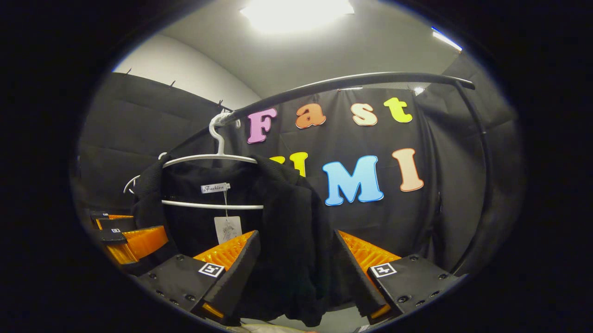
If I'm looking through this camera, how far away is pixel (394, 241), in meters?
It's about 0.696m away.
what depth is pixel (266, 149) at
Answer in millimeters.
Pixel (266, 149) sits about 1096mm away.
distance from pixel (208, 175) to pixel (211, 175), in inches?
Somewhere around 0.2in.
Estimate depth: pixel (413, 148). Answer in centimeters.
It's 76.0cm away.
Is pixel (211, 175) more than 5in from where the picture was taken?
yes
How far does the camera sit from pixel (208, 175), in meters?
Maybe 0.249m.
